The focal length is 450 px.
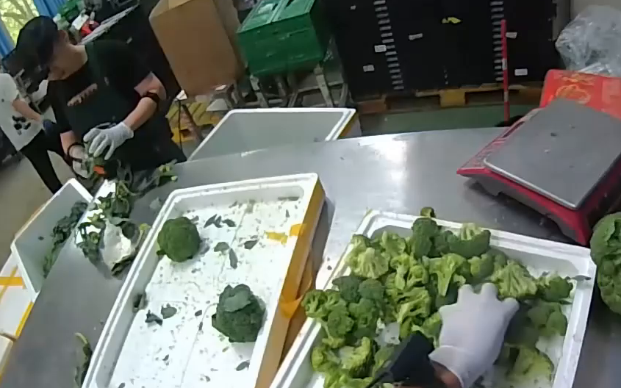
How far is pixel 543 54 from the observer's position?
7.032 feet

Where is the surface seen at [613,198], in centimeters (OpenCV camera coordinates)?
(59.8, -0.8, 75.6)

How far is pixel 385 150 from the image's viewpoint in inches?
44.61

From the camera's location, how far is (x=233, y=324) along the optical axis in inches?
30.86

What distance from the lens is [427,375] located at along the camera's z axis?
45.1 centimetres

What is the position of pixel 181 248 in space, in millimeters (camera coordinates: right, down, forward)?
(-304, 118, 1024)

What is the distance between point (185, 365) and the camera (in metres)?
0.836

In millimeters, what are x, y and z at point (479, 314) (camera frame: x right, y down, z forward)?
(215, 153, 534)

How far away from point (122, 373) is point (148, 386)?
9.9 centimetres

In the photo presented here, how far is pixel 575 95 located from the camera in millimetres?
1291

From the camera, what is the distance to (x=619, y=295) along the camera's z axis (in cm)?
58.4

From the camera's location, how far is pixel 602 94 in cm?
125.1

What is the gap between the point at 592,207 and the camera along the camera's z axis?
28.23 inches
